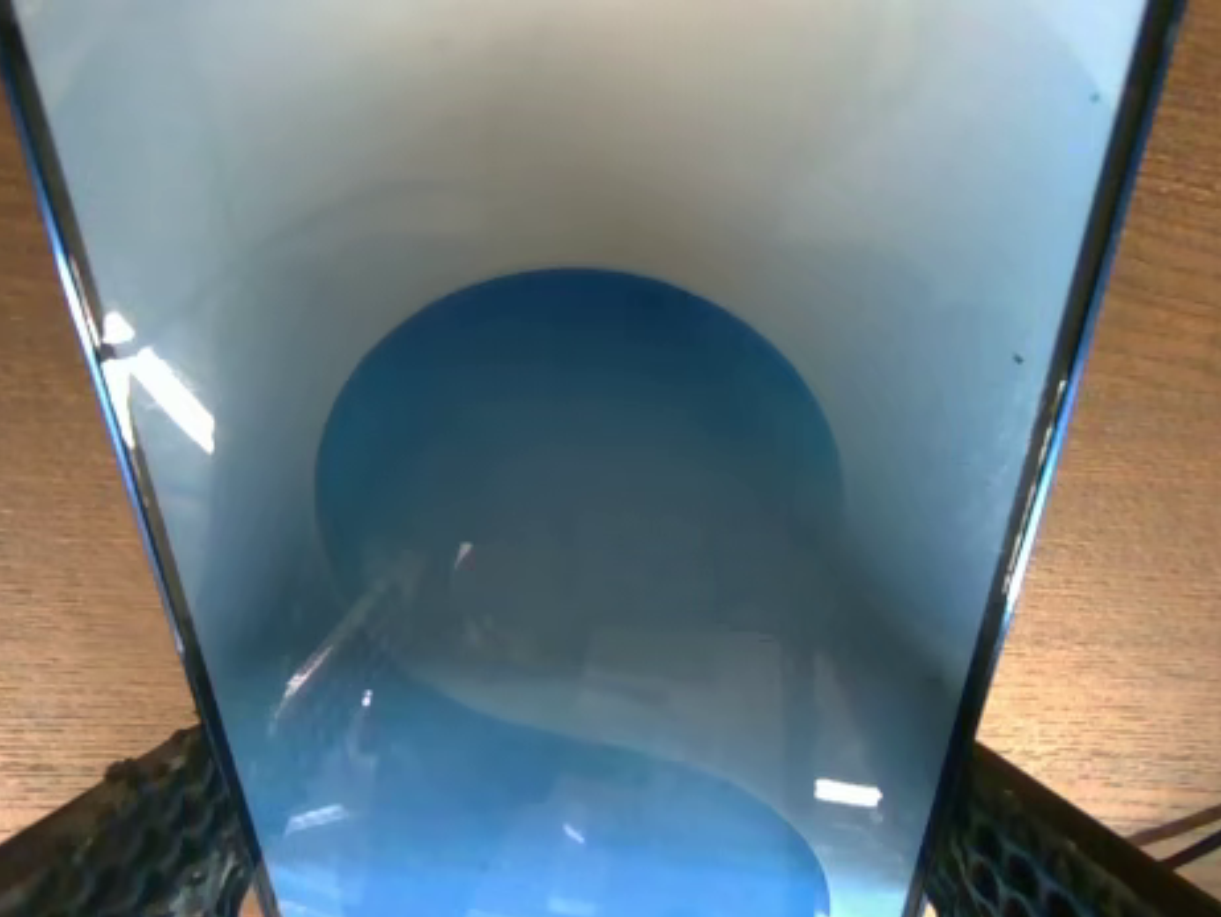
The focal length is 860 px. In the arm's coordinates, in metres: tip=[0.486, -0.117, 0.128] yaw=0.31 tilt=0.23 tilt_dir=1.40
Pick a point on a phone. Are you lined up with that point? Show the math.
Phone: pixel (582, 292)
Going straight down, the gripper lands at: (595, 781)
Offset right in the picture ~ -0.003 m
Offset up in the picture ~ 0.053 m
Picture right, in the arm's axes = (cos(yaw), sin(yaw)) = (cos(0.31), sin(0.31)) = (0.952, 0.305)
Picture up, in the arm's axes = (-sin(yaw), cos(yaw)) = (-0.305, 0.952)
Move = offset right * picture right + offset up * picture up = -0.003 * (0.952, 0.305) + 0.053 * (-0.305, 0.952) = (-0.019, 0.050) m
Target = tip + move = (0.486, -0.117) + (-0.019, 0.050) = (0.467, -0.067) m
Distance to move = sqrt((-0.019)**2 + 0.050**2) = 0.053 m
Lined up (within 0.02 m)? 0.053 >= 0.02, so no
